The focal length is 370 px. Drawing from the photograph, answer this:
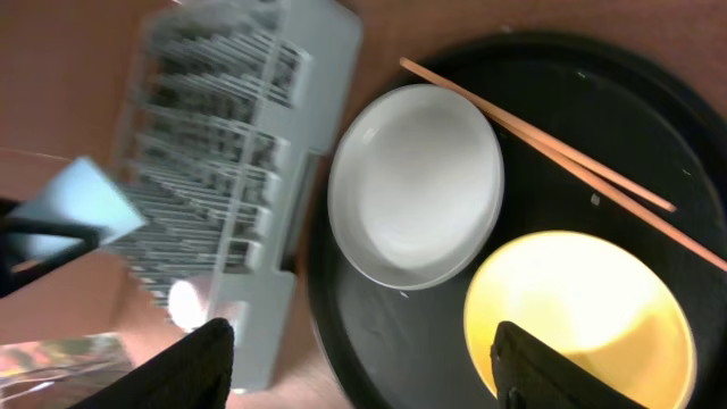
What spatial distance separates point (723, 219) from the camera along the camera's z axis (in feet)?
0.687

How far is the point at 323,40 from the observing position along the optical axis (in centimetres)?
40.4

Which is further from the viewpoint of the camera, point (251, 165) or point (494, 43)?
point (251, 165)

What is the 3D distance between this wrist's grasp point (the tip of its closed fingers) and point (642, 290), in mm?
209

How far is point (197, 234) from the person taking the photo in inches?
22.45

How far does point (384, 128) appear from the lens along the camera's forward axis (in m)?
0.380

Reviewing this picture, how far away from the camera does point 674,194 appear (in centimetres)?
22.5

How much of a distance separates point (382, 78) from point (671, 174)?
0.901ft

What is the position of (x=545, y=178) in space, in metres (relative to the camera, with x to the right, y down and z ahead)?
(0.140, -0.019, 0.277)

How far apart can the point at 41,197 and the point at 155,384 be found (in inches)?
14.37

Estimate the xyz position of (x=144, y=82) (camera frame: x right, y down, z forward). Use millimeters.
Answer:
(-413, -233, 701)

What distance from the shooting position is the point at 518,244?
24.1 centimetres

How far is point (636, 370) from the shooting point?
0.733ft

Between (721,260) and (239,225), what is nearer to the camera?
(721,260)

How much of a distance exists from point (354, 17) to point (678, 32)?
0.308 m

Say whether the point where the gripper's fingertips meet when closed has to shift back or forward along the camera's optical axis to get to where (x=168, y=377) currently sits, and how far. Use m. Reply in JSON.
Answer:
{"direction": "back", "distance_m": 0.029}

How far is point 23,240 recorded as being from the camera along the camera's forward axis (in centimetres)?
27.8

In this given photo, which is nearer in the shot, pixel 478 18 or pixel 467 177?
pixel 467 177

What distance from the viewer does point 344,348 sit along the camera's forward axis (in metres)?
0.384

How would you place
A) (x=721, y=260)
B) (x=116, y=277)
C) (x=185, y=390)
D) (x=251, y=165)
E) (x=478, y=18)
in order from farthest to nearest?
(x=116, y=277) > (x=251, y=165) > (x=478, y=18) > (x=721, y=260) > (x=185, y=390)

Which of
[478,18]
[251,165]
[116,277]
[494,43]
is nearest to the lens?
[494,43]

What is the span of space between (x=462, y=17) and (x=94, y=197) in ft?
1.234

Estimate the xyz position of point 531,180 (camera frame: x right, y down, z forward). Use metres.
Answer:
(0.132, -0.018, 0.284)

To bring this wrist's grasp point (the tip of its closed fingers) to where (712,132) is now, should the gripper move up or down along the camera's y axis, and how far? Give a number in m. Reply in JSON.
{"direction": "up", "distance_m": 0.076}

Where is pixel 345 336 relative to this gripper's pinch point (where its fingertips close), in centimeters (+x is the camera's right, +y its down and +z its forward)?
(-1.5, 10.5, 29.2)

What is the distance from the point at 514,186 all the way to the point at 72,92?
0.859 m
